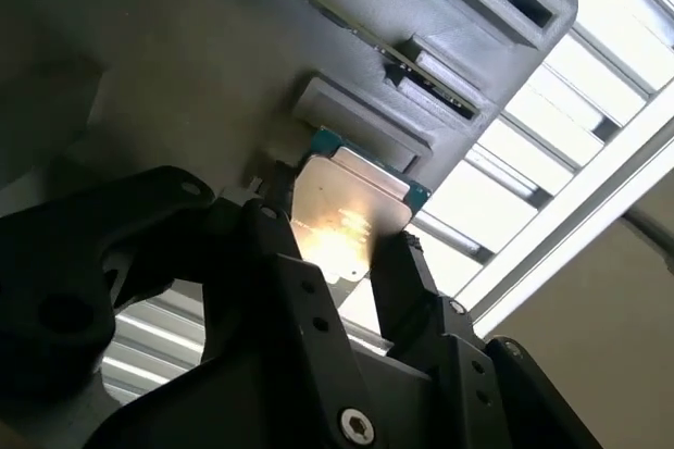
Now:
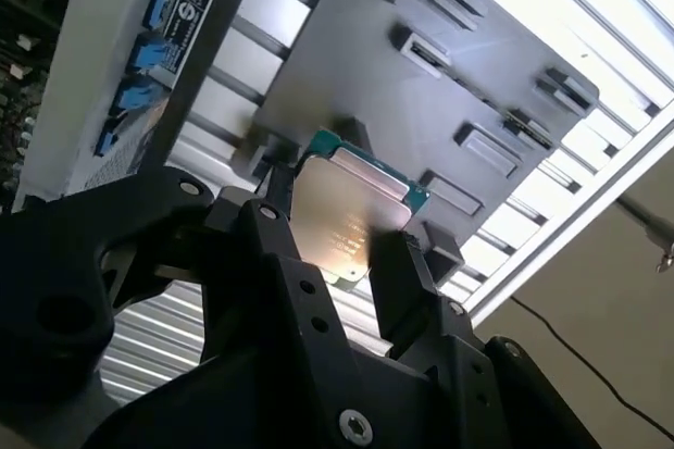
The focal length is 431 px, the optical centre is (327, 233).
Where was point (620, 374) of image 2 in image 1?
[628, 406]
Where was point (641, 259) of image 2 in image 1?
[653, 279]
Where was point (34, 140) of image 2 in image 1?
out of view
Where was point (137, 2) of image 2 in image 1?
out of view
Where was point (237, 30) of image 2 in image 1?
out of view
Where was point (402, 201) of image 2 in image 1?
moved
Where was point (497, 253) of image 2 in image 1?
hidden
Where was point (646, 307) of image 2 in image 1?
[658, 332]
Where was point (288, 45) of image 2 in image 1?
out of view
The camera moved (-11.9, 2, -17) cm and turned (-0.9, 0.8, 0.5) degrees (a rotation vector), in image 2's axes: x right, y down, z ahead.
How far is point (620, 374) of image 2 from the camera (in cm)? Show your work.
Match in image 1: (628, 406)
Lens distortion: small
Without the rotation = (628, 406) rotated by (0.9, -0.8, -0.5) degrees = (619, 394)
Shift in y = 394 - 374 = 20 px
Pixels from centre = 394 - 233 = 161 px
Depth = (focal length * move down - pixels from centre * move ahead) / shift = (431 * 2 - 161 * (-17)) / 20 = (862 - (-2737)) / 20 = 3599 / 20 = 179.9 cm
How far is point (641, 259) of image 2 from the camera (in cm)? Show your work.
Match in image 1: (653, 279)
Lens distortion: small
Without the rotation = (653, 279) rotated by (0.9, -0.8, -0.5) degrees = (644, 269)
Shift in y = 269 - 259 = 10 px
Pixels from centre = 269 - 233 = 36 px
Depth = (focal length * move down - pixels from centre * move ahead) / shift = (431 * 2 - 36 * (-17)) / 10 = (862 - (-612)) / 10 = 1474 / 10 = 147.4 cm
